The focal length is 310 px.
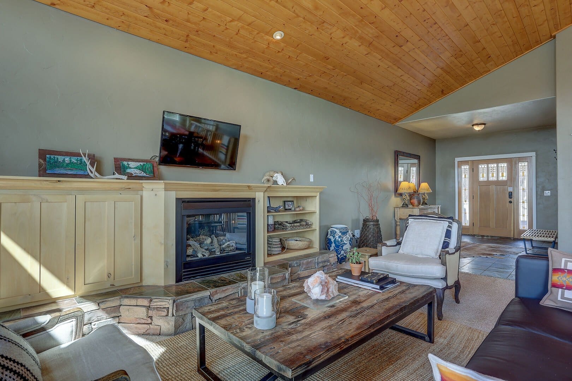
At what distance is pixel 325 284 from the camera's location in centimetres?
193

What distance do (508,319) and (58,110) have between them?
3479mm

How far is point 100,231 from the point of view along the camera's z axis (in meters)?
2.42

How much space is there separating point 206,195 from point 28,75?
5.42ft

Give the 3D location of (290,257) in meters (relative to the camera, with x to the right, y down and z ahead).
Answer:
(0.05, 0.82, 3.74)

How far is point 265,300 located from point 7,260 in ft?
5.98

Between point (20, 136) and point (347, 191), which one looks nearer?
point (20, 136)

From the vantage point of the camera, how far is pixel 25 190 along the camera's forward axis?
212cm

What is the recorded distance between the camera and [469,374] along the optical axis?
66cm

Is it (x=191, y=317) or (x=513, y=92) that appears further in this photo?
(x=513, y=92)

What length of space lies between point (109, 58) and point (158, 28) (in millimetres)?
516

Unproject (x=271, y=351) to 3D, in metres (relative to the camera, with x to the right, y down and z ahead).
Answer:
(-0.06, 0.68, 1.29)

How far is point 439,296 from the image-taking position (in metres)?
2.67

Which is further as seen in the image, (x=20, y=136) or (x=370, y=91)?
(x=370, y=91)

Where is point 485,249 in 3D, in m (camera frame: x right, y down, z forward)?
(3.76, 1.11, 5.75)

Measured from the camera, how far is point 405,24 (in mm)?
3453

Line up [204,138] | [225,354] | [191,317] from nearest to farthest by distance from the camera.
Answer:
[225,354] < [191,317] < [204,138]

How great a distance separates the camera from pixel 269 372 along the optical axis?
1.85 metres

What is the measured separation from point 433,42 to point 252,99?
2410mm

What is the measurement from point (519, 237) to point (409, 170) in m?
2.99

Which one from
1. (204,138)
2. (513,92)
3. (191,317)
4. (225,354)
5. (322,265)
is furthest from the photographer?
(513,92)

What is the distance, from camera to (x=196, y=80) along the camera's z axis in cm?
330

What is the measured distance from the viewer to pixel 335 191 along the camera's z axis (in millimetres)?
4973
